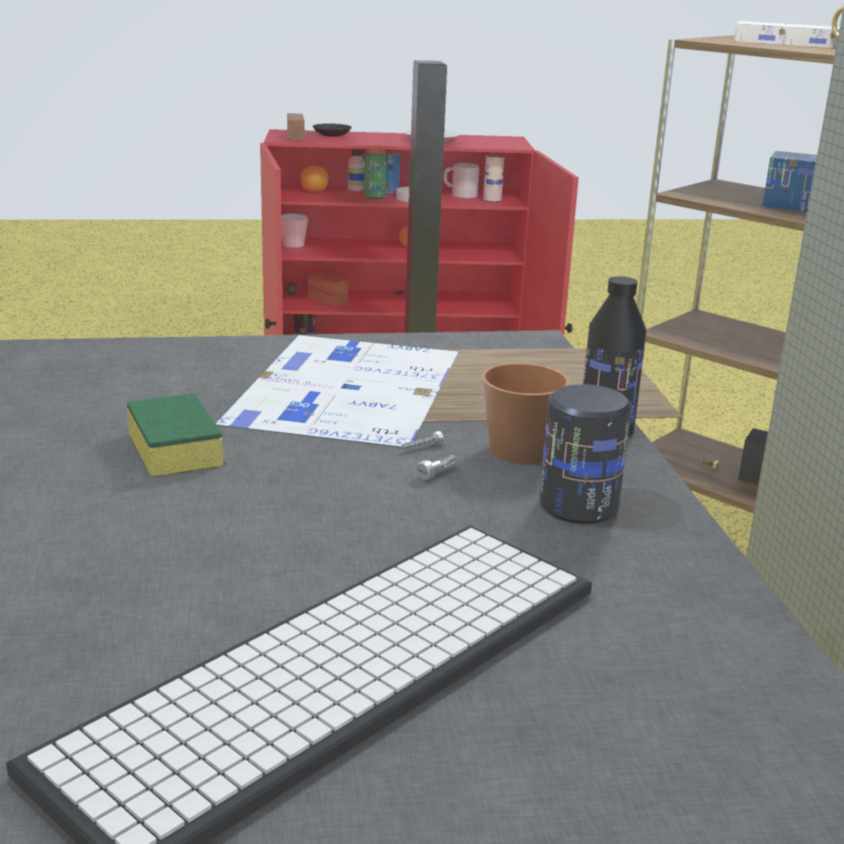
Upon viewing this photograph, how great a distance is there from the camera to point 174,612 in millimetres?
856

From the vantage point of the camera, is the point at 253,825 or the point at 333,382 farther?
the point at 333,382

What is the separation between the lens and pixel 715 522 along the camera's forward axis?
3.350 ft

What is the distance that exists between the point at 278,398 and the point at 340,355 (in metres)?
0.16

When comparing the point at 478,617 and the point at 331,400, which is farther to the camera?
the point at 331,400

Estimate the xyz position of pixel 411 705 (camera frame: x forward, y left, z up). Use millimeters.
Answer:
(753, 7, -192)

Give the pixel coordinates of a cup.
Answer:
(519, 411)

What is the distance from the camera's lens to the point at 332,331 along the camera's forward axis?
3.54m

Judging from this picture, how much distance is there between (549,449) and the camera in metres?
1.00

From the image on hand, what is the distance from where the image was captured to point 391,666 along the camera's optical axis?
2.541ft

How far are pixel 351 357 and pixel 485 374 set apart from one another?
298mm

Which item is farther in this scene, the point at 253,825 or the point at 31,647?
the point at 31,647

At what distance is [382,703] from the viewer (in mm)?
742

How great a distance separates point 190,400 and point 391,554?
0.32 m

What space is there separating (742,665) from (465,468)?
370 mm

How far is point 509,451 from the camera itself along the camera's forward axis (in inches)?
43.91

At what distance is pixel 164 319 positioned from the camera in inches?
164.66

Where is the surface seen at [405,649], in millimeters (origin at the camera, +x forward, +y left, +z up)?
(796, 12, -163)
